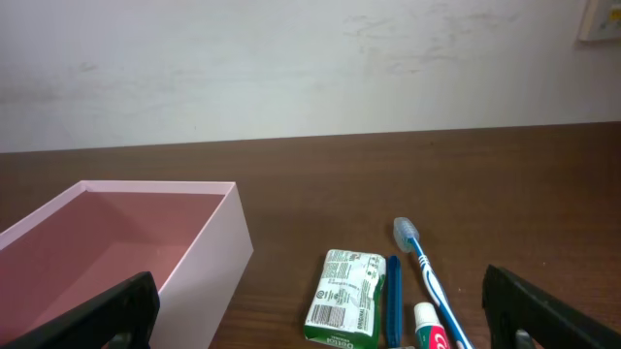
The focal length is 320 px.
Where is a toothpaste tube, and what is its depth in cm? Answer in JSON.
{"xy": [430, 330], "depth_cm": 22.9}
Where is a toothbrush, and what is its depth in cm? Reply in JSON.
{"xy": [406, 233], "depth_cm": 32.5}
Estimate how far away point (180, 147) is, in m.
0.657
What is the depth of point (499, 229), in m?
0.347
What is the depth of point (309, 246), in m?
0.356
